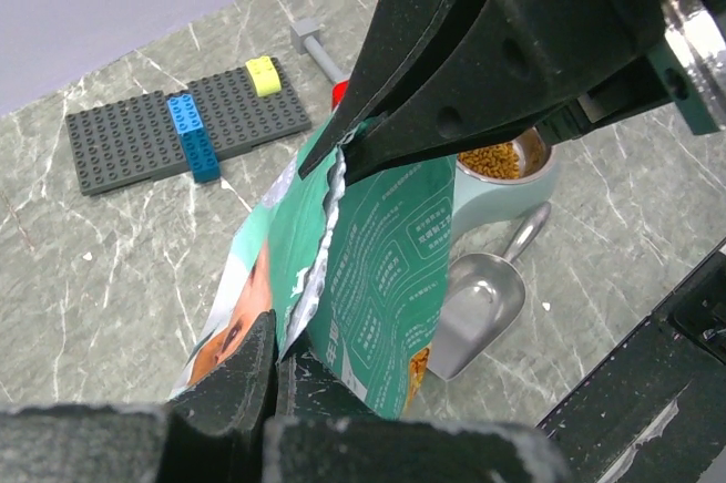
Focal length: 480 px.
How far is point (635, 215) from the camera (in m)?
0.550
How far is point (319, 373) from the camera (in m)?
0.097
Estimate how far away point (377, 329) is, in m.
0.254
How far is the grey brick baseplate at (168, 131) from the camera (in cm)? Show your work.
Real size ≈ 28.3 cm
Opposite edges: (75, 157), (296, 96)
Apparent size = sqrt((296 - 75)^2 + (157 - 96)^2) = 229 px
Depth = focal length * real size / apparent size = 480 * 28.3 / 229 = 59.3 cm
